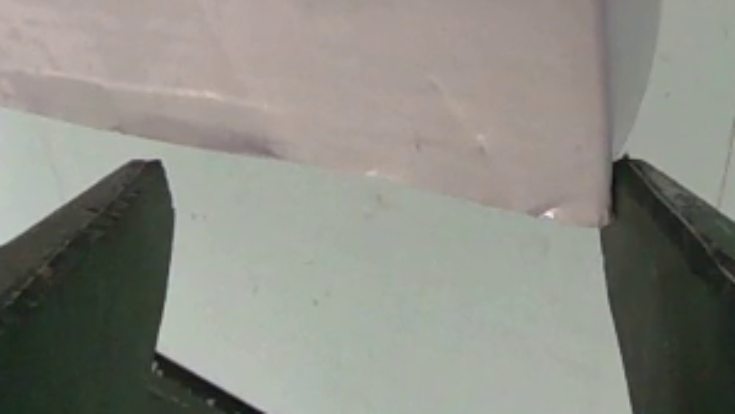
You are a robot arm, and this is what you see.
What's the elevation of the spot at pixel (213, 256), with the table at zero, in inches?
0.0
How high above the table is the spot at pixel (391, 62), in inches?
4.0
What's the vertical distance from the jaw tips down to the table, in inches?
4.3
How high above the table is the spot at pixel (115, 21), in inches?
4.0
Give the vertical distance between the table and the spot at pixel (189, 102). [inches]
4.0
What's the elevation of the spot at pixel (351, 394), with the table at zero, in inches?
0.0
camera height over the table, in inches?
8.5
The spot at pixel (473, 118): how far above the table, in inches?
4.0
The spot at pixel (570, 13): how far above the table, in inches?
3.9
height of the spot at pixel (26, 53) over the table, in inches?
3.9
